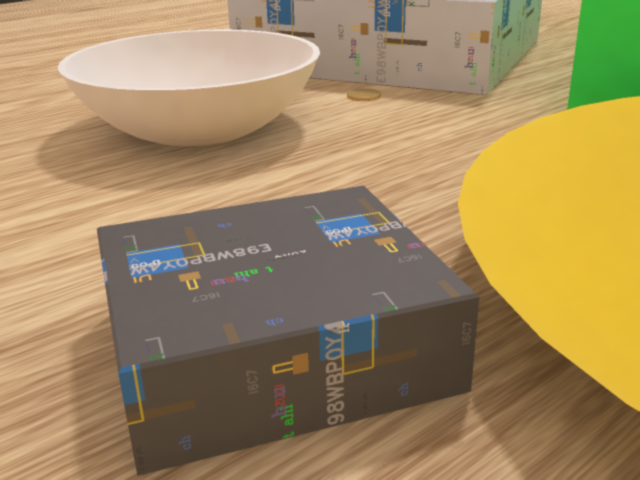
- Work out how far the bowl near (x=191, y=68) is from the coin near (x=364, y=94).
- 9.6 centimeters
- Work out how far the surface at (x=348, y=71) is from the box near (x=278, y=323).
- 30.0 centimeters
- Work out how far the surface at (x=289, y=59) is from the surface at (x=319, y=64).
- 6.2 centimeters
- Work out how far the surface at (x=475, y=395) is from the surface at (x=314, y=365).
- 4.4 centimeters
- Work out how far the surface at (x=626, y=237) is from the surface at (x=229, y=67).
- 23.9 centimeters
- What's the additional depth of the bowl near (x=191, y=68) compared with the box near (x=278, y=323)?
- 24.3 centimeters
